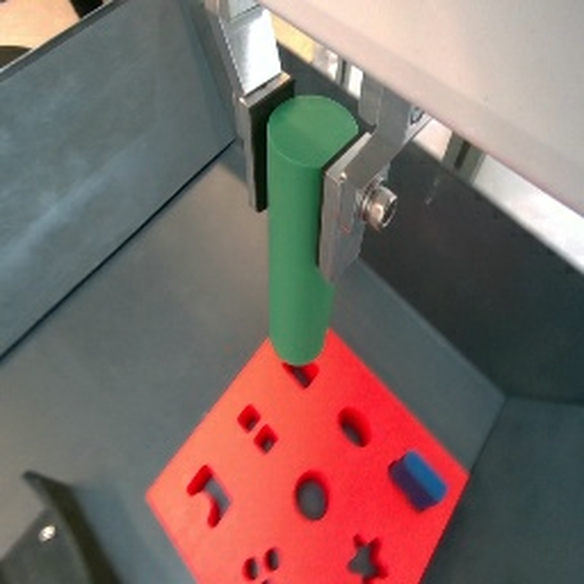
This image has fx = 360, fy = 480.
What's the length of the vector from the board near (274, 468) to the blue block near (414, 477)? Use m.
The distance is about 0.134 m.
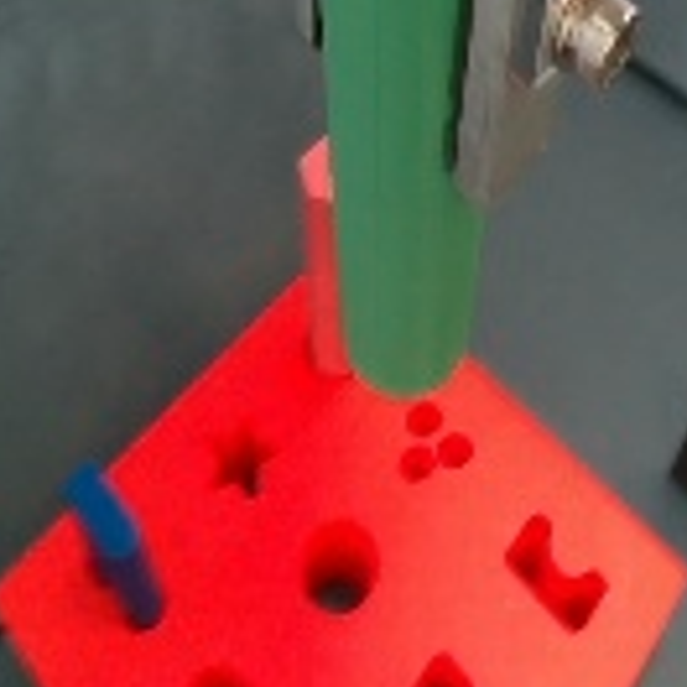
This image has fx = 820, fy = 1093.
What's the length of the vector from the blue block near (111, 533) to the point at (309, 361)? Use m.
The distance is about 0.137 m.
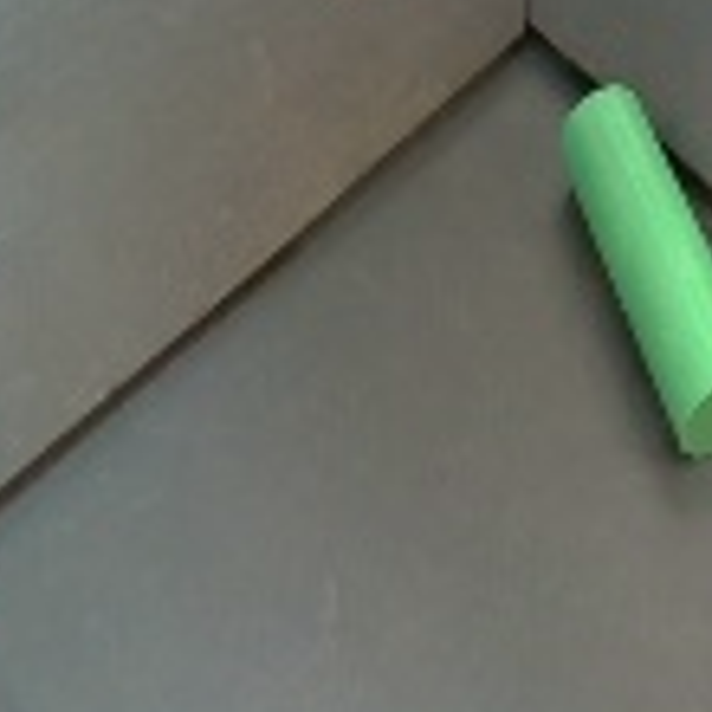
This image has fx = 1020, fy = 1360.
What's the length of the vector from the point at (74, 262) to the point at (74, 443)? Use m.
The distance is about 0.045 m.
